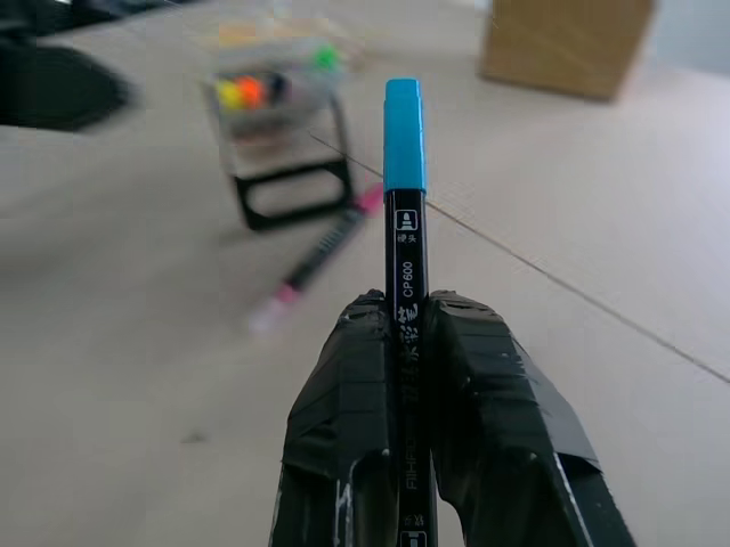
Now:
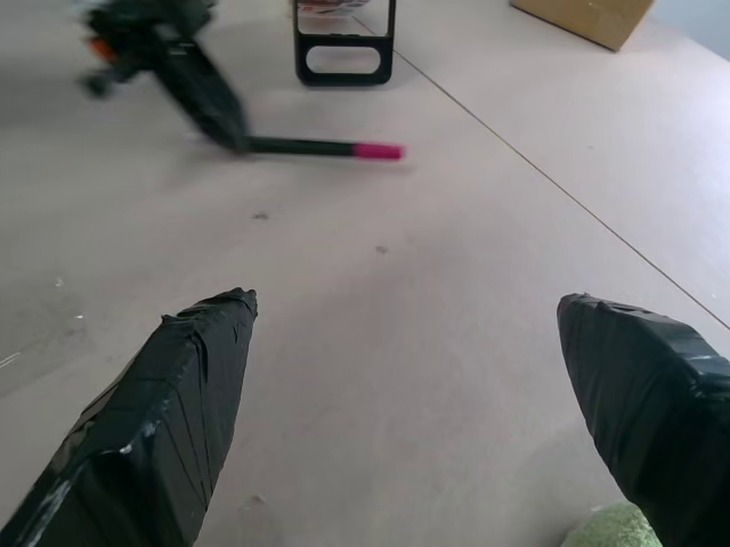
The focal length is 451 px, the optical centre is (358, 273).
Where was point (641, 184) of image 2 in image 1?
[694, 270]
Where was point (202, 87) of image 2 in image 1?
moved
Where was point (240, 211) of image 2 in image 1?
[164, 434]
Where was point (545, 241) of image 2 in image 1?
[585, 389]
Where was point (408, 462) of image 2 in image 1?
out of view
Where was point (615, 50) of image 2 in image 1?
[613, 103]
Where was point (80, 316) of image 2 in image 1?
out of view
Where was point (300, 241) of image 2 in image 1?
[245, 466]
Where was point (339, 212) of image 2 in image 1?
hidden
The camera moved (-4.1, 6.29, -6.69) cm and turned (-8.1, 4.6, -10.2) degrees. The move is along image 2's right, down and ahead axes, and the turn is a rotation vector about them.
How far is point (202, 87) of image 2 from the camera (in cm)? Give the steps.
In image 1: it moved, so can't triangulate
Depth: about 26.5 cm
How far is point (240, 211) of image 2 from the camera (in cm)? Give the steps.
In image 1: (164, 434)
Lens distortion: small
With the camera's turn undone = (164, 434) rotated by (8.1, -4.6, 10.2) degrees = (107, 331)
Shift in x = 107 - 240 = -133 px
Pixels from centre = 107 - 358 = -251 px
Depth = (focal length * move right - pixels from centre * move ahead) / shift = (451 * (-4.1) - (-251) * (-6.69)) / (-133) = (-1849.1 - 1679.19) / (-133) = -3528.29 / (-133) = 26.5 cm
